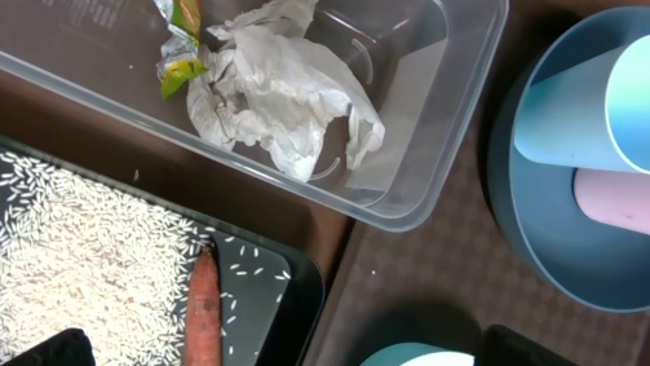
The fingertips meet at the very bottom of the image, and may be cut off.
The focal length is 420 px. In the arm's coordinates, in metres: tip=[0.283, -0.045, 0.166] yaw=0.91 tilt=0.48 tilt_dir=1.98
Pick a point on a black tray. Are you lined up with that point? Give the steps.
Black tray: at (270, 330)
Spot straight below the gripper: (211, 245)
Error right in the picture ≈ 0.039 m
Error up in the picture ≈ -0.057 m
Picture right, in the arm's axes = (cos(yaw), sin(yaw)) = (cos(0.91), sin(0.91)) = (0.614, 0.790)
Picture up, in the arm's axes = (-sin(yaw), cos(yaw)) = (-0.790, 0.614)
Move = error right × picture right + error up × picture up = 0.039 × (0.614, 0.790) + (-0.057) × (-0.790, 0.614) = (0.069, -0.004) m
New position = tip + move = (0.283, -0.045) + (0.069, -0.004) = (0.352, -0.049) m
Distance to move = √(0.069² + (-0.004)²) = 0.069 m
Lined up (within 0.02 m)? 0.069 ≥ 0.02, so no
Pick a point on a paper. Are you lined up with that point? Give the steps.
Paper: at (275, 88)
Spot straight below the gripper: (211, 245)
Error right in the picture ≈ 0.028 m
Error up in the picture ≈ 0.086 m
Picture right, in the arm's axes = (cos(yaw), sin(yaw)) = (cos(0.91), sin(0.91)) = (0.614, 0.790)
Picture up, in the arm's axes = (-sin(yaw), cos(yaw)) = (-0.790, 0.614)
Move = error right × picture right + error up × picture up = 0.028 × (0.614, 0.790) + 0.086 × (-0.790, 0.614) = (-0.051, 0.075) m
New position = tip + move = (0.283, -0.045) + (-0.051, 0.075) = (0.232, 0.030) m
Distance to move = √((-0.051)² + 0.075²) = 0.091 m
Lined up (within 0.02 m)? 0.091 ≥ 0.02, so no
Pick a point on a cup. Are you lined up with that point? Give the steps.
Cup: at (604, 115)
Spot straight below the gripper: (211, 245)
Error right in the picture ≈ 0.206 m
Error up in the picture ≈ 0.078 m
Picture right, in the arm's axes = (cos(yaw), sin(yaw)) = (cos(0.91), sin(0.91)) = (0.614, 0.790)
Picture up, in the arm's axes = (-sin(yaw), cos(yaw)) = (-0.790, 0.614)
Move = error right × picture right + error up × picture up = 0.206 × (0.614, 0.790) + 0.078 × (-0.790, 0.614) = (0.065, 0.211) m
New position = tip + move = (0.283, -0.045) + (0.065, 0.211) = (0.348, 0.166) m
Distance to move = √(0.065² + 0.211²) = 0.221 m
Lined up (within 0.02 m)? 0.221 ≥ 0.02, so no
